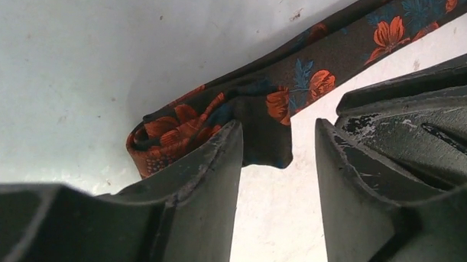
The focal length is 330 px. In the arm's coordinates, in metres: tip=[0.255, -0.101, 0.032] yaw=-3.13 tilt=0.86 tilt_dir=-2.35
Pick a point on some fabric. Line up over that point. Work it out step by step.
Fabric: pixel (259, 94)
Spot straight below the gripper: (271, 123)
Error right in the picture ≈ -0.002 m
Error up in the picture ≈ 0.013 m
Picture right, in the arm's axes = (cos(yaw), sin(yaw)) = (cos(-3.13), sin(-3.13)) = (-1.000, -0.012)
Picture up, in the arm's axes = (-sin(yaw), cos(yaw)) = (0.012, -1.000)
Move = error right × picture right + error up × picture up = -0.002 × (-1.000, -0.012) + 0.013 × (0.012, -1.000) = (0.002, -0.013) m
New position = tip + move = (0.255, -0.101) + (0.002, -0.013) = (0.257, -0.114) m
Length of the move = √(0.002² + (-0.013)²) = 0.013 m
Lined up already (within 0.02 m)? 0.013 < 0.02, so yes
